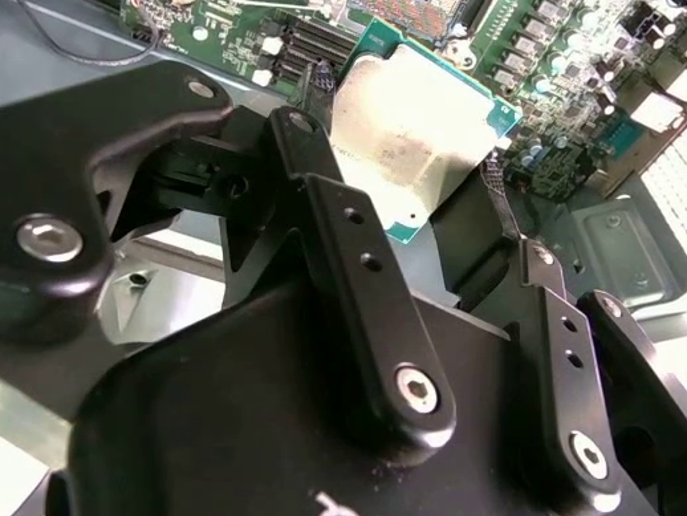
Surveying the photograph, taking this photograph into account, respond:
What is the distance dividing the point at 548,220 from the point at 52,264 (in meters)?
0.32

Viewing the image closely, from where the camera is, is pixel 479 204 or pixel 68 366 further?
pixel 479 204

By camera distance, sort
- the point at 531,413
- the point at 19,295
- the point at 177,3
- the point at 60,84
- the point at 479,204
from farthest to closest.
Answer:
the point at 177,3 > the point at 60,84 > the point at 479,204 > the point at 531,413 > the point at 19,295

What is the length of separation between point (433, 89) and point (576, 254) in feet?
0.65

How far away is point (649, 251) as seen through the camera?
0.884 feet

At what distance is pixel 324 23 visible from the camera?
28.9cm

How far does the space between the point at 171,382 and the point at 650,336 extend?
24.0cm

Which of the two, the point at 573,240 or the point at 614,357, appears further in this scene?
the point at 573,240

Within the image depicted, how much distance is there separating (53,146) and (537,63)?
28.5 centimetres

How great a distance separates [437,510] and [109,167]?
6.8cm

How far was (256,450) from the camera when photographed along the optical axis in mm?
60

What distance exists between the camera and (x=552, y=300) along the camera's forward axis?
0.10 m

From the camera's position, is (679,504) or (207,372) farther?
(679,504)

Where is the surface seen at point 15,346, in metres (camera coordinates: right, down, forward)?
(-0.041, 0.011, 0.066)

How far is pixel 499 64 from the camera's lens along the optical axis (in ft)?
0.98

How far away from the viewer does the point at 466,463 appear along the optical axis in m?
0.07

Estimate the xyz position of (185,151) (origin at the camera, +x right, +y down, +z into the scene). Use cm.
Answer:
(-3.2, -2.1, 10.6)

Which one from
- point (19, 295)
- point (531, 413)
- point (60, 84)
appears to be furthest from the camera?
point (60, 84)

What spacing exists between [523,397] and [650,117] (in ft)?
0.86

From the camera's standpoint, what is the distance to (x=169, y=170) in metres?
0.11

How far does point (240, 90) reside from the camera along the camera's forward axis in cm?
30.9

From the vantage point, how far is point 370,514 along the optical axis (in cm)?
6.1

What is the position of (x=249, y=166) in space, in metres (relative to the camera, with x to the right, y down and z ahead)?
(-0.020, -0.019, 0.112)
